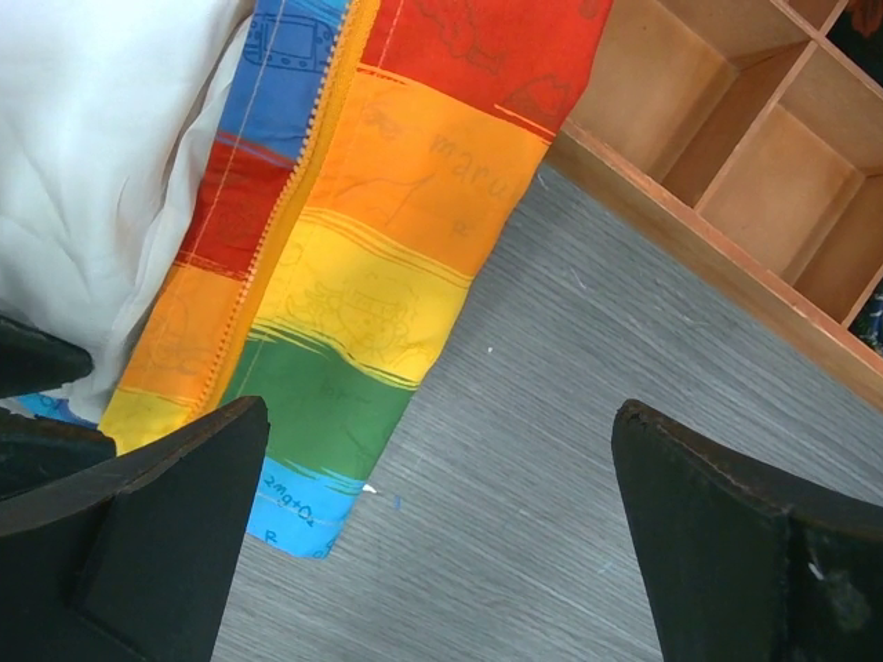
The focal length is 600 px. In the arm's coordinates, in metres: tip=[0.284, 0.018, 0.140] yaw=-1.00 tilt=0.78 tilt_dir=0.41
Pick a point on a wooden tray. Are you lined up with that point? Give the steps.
Wooden tray: pixel (753, 181)
Going straight down, the gripper lands at: (402, 356)
Gap right in the image ≈ 0.170 m
Gap up in the image ≈ 0.078 m
Image right, in the arm's axes = (cos(yaw), sin(yaw)) = (cos(-1.00), sin(-1.00)) = (0.540, -0.841)
Image up, in the arm's axes = (-sin(yaw), cos(yaw)) = (0.841, 0.540)
Move = gap right * image right + gap up * image up = 0.170 * (0.540, -0.841) + 0.078 * (0.841, 0.540) = (0.157, -0.101) m
Goal = tip + move = (0.284, 0.018) + (0.157, -0.101) = (0.441, -0.083) m
Length of the move = sqrt(0.157^2 + (-0.101)^2) = 0.187 m
Lined up (within 0.02 m)? 0.187 >= 0.02, so no
